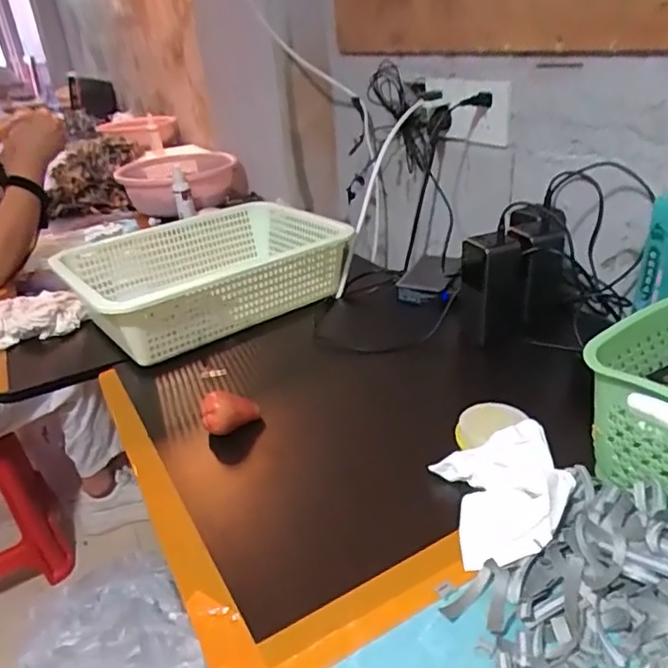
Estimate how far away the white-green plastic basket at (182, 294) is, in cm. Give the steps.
Edge pixels: (82, 302), (353, 229)
Physical size ≈ 42.7 cm
Size in the image = √((353 − 82)² + (302 − 229)²) = 281 px
Focal length ≈ 580 px
Distance = focal length × physical size / size in the image = 580 × 42.7 / 281 = 88.1 cm
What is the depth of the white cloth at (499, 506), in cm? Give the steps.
Edge pixels: (458, 530), (575, 478)
Physical size ≈ 10.6 cm
Size in the image = √((575 − 458)² + (530 − 478)²) = 128 px
Distance = focal length × physical size / size in the image = 580 × 10.6 / 128 = 48.0 cm
